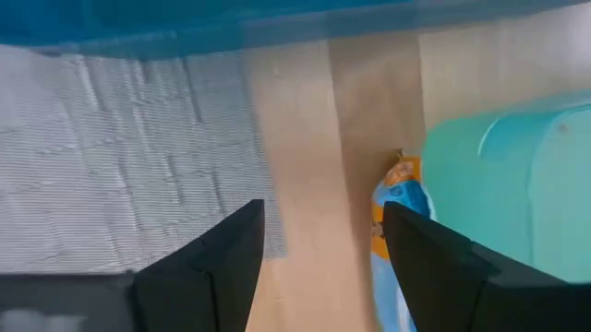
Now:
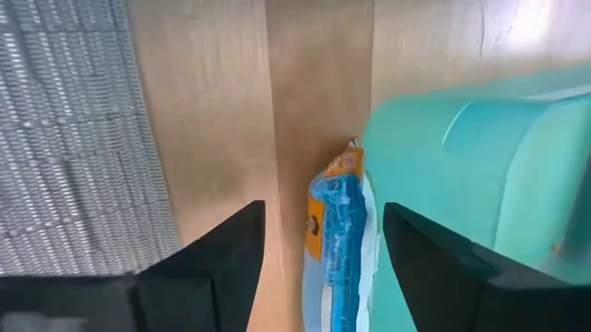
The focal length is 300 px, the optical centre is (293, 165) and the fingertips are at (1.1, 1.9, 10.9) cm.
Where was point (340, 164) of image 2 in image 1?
[397, 173]
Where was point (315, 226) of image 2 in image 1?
[382, 231]
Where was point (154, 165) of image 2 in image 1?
[265, 176]
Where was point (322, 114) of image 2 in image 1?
[381, 137]
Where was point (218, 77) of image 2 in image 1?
[298, 115]
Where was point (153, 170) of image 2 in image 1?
[265, 179]
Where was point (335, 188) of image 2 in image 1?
[397, 194]
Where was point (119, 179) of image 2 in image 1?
[243, 185]
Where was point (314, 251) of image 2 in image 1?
[383, 254]
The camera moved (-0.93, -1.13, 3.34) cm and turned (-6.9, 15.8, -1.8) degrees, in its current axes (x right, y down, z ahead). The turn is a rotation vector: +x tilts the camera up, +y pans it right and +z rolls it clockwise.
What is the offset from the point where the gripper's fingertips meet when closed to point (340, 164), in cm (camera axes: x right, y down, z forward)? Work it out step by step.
In image 1: (397, 173)
Lens distortion: small
Without the rotation = (397, 173) rotated by (6.9, -15.8, 1.8) degrees = (311, 139)
Shift in x = 311 - 340 = -29 px
Pixels from centre = 311 - 293 = 18 px
Depth = (focal length * move right - pixels from centre * move ahead) / shift = (300 * (-0.93) - 18 * 3.34) / (-29) = (-279 - 60.12) / (-29) = -339.12 / (-29) = 11.7 cm
Right of the camera = (x - centre x) * depth / focal length = (340 - 293) * 11.7 / 300 = 1.8 cm
Down from the camera = (y - centre y) * depth / focal length = (164 - 165) * 11.7 / 300 = 0.0 cm
From the fingertips = (right, down, depth) - fingertips = (1.8, 0.0, 11.7) - (1.1, 1.9, 10.9) = (0.7, -1.9, 0.8) cm
Between the fingers? maybe
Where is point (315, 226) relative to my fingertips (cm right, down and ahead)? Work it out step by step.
In image 1: (382, 231)
Lens distortion: small
Without the rotation = (382, 231) rotated by (6.9, -15.8, 1.8) degrees = (294, 193)
Shift in y = 193 - 226 = -33 px
Pixels from centre = 193 - 165 = 28 px
Depth = (focal length * move down - pixels from centre * move ahead) / shift = (300 * (-1.13) - 28 * 3.34) / (-33) = (-339 - 93.52) / (-33) = -432.52 / (-33) = 13.1 cm
Right of the camera = (x - centre x) * depth / focal length = (315 - 293) * 13.1 / 300 = 1.0 cm
Down from the camera = (y - centre y) * depth / focal length = (226 - 165) * 13.1 / 300 = 2.7 cm
From the fingertips = (right, down, depth) - fingertips = (1.0, 2.7, 13.1) - (1.1, 1.9, 10.9) = (-0.1, 0.8, 2.2) cm
Between the fingers? no
